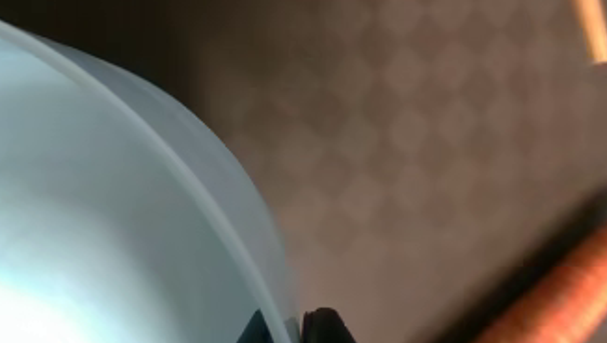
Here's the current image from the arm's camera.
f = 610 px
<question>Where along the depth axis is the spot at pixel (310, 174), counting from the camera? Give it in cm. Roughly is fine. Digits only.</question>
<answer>17</answer>
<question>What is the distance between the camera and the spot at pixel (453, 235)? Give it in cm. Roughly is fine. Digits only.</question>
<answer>20</answer>
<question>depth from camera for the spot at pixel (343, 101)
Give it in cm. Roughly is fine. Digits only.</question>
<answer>17</answer>
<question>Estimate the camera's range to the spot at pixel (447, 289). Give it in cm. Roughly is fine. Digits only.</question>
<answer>20</answer>
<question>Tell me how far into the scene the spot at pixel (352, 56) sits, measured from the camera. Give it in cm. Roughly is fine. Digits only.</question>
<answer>17</answer>
